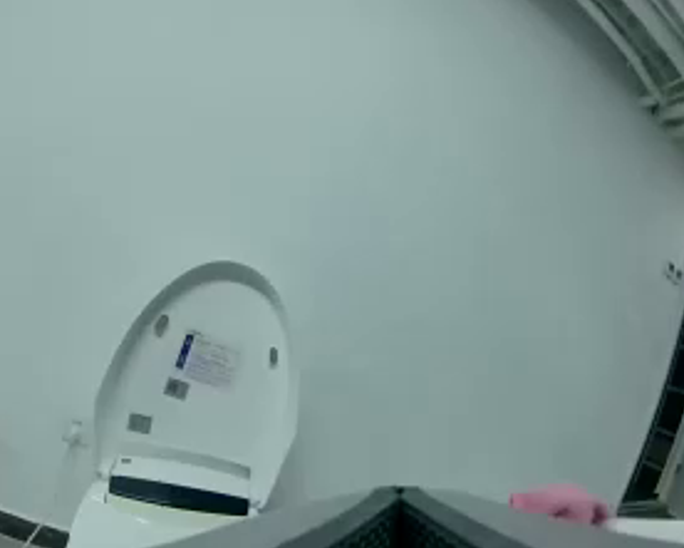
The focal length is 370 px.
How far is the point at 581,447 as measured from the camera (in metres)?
1.431

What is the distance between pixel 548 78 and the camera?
1358 millimetres

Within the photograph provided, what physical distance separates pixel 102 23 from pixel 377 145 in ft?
2.938

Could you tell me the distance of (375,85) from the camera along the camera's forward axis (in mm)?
1140

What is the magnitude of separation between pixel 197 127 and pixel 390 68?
0.631 m

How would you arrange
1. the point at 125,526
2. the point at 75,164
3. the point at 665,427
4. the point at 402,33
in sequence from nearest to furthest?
the point at 125,526 → the point at 75,164 → the point at 402,33 → the point at 665,427

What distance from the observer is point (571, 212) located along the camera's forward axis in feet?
4.544

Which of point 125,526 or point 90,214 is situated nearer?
point 125,526

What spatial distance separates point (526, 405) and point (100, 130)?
1.711 m

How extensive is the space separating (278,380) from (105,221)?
62.2cm

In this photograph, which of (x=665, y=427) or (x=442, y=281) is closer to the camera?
(x=442, y=281)

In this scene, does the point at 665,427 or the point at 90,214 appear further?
the point at 665,427

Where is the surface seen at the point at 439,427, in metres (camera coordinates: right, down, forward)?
(0.336, 0.537, 1.203)

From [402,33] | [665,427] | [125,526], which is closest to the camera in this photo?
[125,526]

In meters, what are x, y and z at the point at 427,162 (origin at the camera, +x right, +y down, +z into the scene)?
(0.273, -0.370, 1.189)

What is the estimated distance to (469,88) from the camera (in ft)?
4.066

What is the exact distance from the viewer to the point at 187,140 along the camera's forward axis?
98.9 centimetres

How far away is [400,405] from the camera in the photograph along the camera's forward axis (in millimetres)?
1159

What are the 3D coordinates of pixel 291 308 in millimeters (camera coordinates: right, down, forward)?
(-146, 98, 1066)

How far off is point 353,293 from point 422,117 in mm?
628

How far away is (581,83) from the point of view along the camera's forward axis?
1417mm

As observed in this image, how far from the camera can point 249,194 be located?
40.84 inches

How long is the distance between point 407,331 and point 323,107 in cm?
73.5
